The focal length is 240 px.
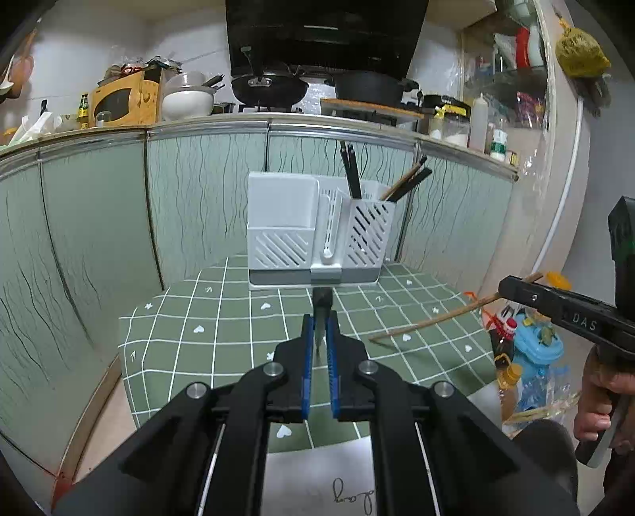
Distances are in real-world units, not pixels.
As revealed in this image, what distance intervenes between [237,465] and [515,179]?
1.048 metres

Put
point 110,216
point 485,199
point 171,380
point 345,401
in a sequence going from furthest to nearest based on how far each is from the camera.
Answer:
point 485,199 > point 110,216 > point 171,380 > point 345,401

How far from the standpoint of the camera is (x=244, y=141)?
0.644 m

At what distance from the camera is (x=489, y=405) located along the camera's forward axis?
8.58 inches

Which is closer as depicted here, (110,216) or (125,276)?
(110,216)

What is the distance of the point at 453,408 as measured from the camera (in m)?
0.052

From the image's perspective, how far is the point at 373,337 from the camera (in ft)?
1.074

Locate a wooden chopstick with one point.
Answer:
(450,315)

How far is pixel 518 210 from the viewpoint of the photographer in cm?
66.0

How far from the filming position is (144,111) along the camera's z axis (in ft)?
2.292

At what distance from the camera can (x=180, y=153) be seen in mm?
649

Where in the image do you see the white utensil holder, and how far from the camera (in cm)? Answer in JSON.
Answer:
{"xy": [318, 230], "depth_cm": 38.7}

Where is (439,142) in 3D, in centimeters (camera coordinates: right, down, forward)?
(38.4, -37.5, 62.4)

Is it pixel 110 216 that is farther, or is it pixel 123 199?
pixel 123 199

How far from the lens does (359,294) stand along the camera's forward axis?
0.425 metres

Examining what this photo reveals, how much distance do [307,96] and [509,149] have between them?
0.989m

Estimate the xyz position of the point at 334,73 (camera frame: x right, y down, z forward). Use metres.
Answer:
(0.089, -0.962, 0.964)

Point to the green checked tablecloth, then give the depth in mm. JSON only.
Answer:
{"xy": [238, 317], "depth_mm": 338}

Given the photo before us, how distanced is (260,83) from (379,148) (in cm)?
50.2

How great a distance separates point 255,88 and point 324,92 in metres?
0.480
